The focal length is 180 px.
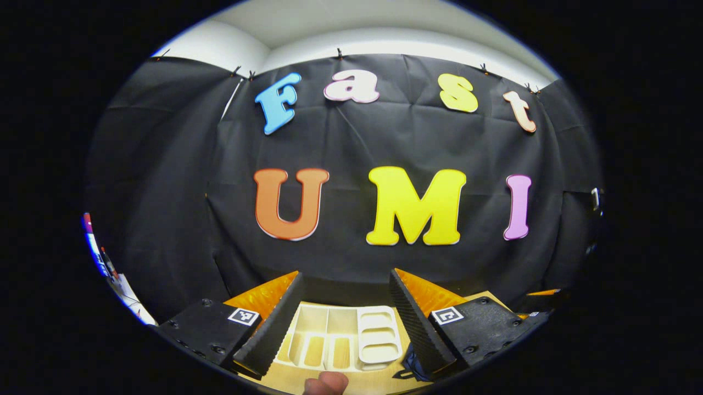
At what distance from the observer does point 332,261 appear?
56.3 centimetres

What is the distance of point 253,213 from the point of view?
0.59m

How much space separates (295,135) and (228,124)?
38.6 cm

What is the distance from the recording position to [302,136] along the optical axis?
22.60 inches

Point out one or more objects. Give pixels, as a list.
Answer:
- blue schoolbag (411, 368)
- pale wooden worktop (379, 384)
- white bookshelf (343, 334)

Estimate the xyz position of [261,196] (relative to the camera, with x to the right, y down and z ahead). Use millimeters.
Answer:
(-333, -14, 587)

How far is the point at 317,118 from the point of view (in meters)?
0.57

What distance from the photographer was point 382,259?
0.54m

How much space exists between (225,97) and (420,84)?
92.0 centimetres

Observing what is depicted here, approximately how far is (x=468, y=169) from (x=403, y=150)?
0.24m

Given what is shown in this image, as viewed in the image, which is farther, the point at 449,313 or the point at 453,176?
the point at 453,176

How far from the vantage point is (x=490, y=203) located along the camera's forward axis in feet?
1.50

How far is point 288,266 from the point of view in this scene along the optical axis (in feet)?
1.93

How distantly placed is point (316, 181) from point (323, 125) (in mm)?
233

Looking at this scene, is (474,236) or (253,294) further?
(474,236)

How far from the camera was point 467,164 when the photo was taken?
0.48 m

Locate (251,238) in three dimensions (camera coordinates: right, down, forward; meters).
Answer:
(-0.397, 0.177, 0.600)

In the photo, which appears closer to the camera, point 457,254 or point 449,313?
point 449,313
